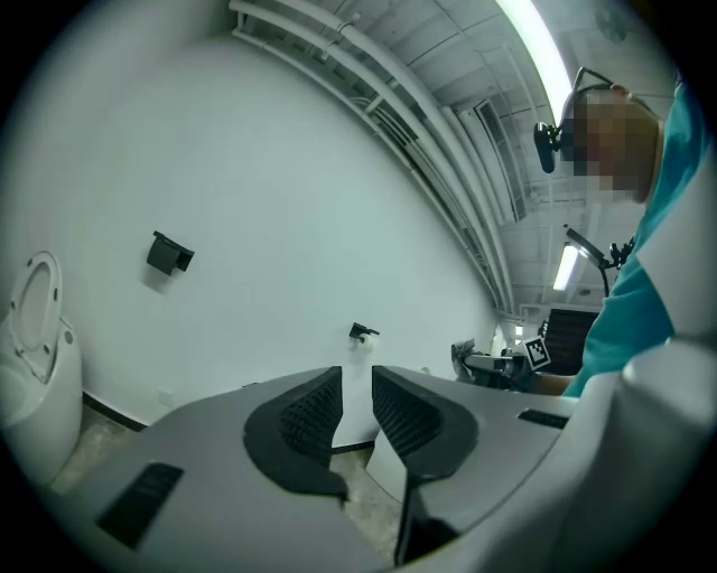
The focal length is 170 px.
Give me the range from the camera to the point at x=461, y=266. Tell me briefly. The distance from the camera to the point at x=461, y=266 is 202.2 cm.
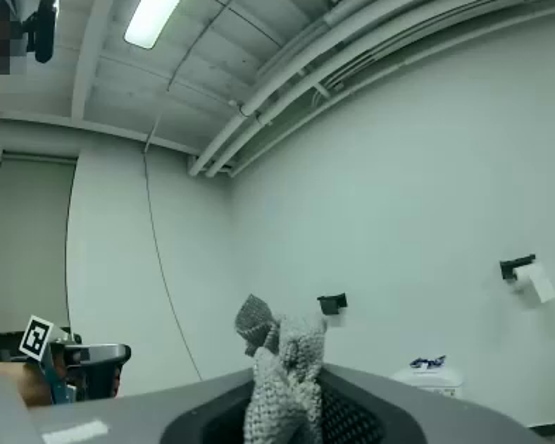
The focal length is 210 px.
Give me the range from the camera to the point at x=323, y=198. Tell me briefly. The distance from the camera to the point at x=323, y=198 is 157.1 cm.
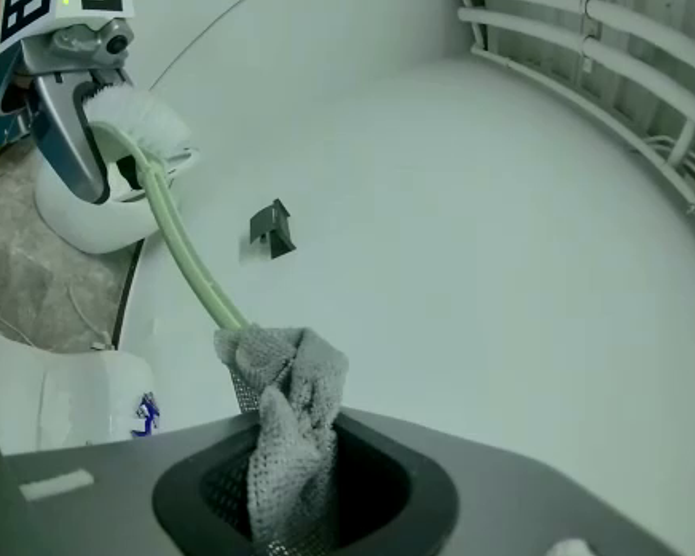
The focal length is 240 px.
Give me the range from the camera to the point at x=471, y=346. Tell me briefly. The distance from the camera to the point at x=471, y=346 is 51.9 cm.
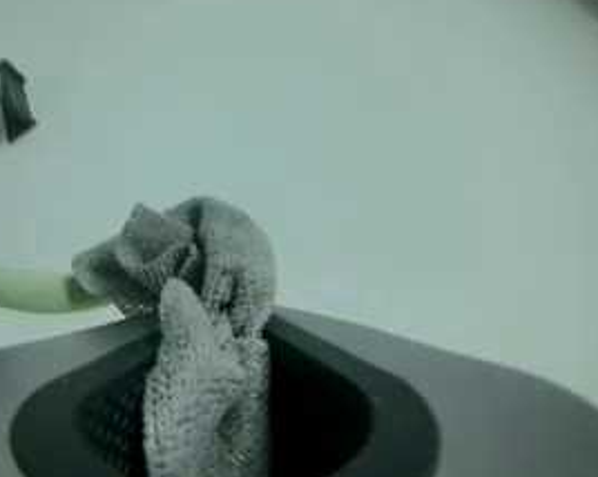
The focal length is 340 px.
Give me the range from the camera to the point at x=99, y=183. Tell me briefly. The distance from the camera to the point at x=99, y=183 is 60.0 cm.
